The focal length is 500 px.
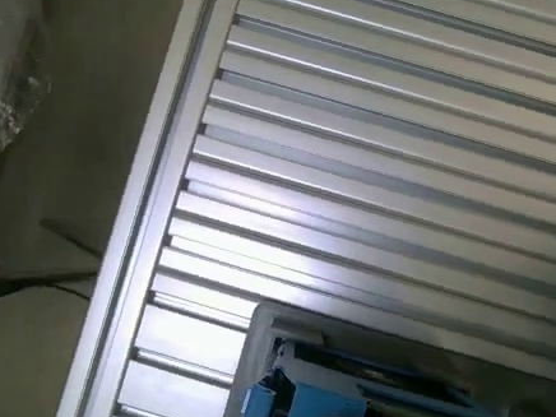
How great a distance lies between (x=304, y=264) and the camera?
0.33 metres

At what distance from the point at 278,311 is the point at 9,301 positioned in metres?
1.08

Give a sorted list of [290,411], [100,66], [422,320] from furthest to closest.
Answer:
1. [100,66]
2. [422,320]
3. [290,411]

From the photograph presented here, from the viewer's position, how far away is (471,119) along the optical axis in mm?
338

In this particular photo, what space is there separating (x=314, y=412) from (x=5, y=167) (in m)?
1.26

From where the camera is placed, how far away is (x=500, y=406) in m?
0.31

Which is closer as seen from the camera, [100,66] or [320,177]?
[320,177]

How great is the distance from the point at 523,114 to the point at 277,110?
16.7 centimetres

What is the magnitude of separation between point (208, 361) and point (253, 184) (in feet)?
0.40

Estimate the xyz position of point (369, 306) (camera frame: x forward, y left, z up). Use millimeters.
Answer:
(328, -61, -65)

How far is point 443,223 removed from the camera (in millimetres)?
331

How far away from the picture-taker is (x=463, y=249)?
1.076ft

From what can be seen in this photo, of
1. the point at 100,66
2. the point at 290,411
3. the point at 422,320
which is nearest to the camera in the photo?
the point at 290,411

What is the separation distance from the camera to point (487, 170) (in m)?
0.33

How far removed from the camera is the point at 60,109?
4.066ft

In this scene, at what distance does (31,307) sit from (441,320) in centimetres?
111.6

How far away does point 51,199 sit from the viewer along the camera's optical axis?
1213 mm

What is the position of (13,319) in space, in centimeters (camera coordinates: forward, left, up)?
(118.7, 62.3, -26.2)

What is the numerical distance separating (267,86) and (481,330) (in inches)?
8.69

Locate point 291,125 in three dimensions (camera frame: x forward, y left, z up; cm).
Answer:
(34.7, -0.9, 5.6)

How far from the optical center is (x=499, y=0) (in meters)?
0.35

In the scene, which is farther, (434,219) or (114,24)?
(114,24)

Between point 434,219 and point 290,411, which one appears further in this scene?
point 434,219
